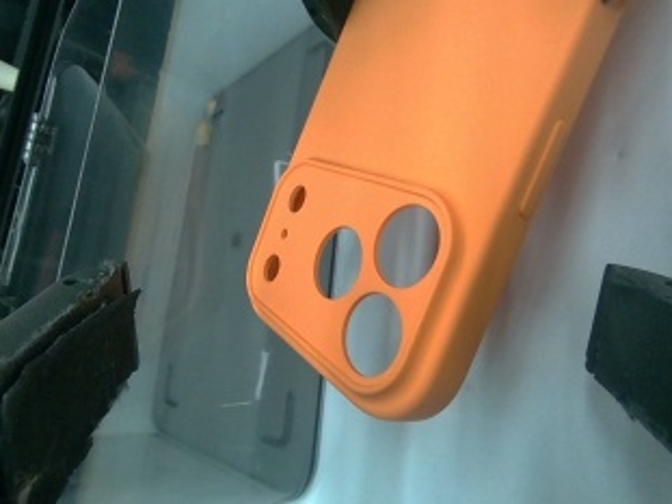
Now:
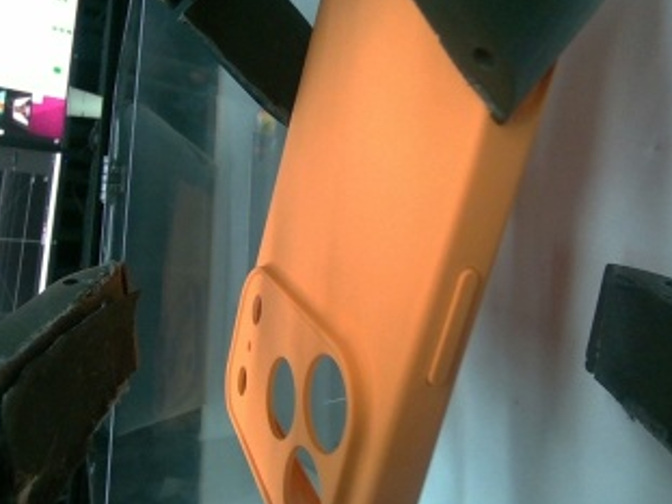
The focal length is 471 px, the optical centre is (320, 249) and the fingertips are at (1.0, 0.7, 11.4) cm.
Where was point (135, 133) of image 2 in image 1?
[72, 95]
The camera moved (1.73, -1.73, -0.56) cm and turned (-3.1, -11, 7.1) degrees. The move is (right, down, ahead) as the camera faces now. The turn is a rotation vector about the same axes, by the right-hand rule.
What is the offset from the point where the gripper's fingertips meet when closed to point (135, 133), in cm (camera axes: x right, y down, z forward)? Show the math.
Same point in image 1: (72, 95)
Lens distortion: small
Corrected for the turn = (72, 95) rotated by (3.1, 11, -7.1) degrees = (158, 105)
Shift in y = 105 - 133 = -28 px
Pixels from centre = 105 - 249 = -144 px
Depth = (focal length × move down - pixels from centre × move ahead) / shift = (471 × (-1.73) - (-144) × (-0.56)) / (-28) = (-814.83 - 80.64) / (-28) = -895.47 / (-28) = 32.0 cm
Right of the camera = (x - centre x) × depth / focal length = (135 - 320) × 32.0 / 471 = -12.6 cm
Down from the camera = (y - centre y) × depth / focal length = (133 - 249) × 32.0 / 471 = -7.9 cm
From the fingertips = (right, down, depth) - fingertips = (-12.6, -7.9, 32.0) - (1.0, 0.7, 11.4) = (-13.6, -8.6, 20.6) cm
Between the fingers? no
